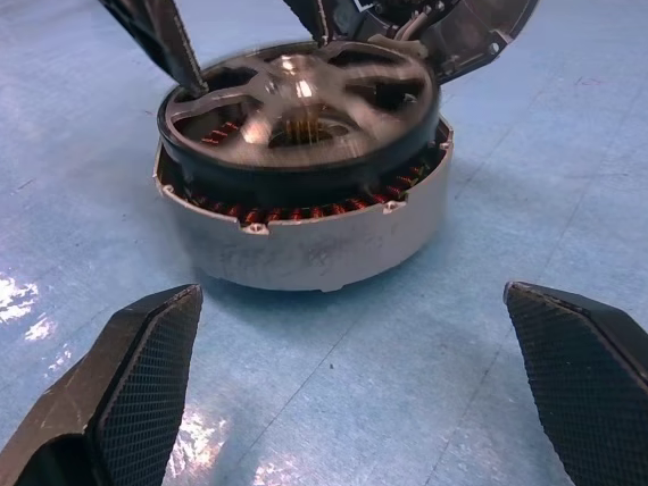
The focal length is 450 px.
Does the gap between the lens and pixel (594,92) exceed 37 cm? no
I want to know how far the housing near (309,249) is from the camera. 11.7 cm
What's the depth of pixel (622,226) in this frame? 15.4 cm
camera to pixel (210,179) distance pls 12.1 cm
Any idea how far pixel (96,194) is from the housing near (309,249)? 12.8 cm
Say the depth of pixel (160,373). 7.6 cm
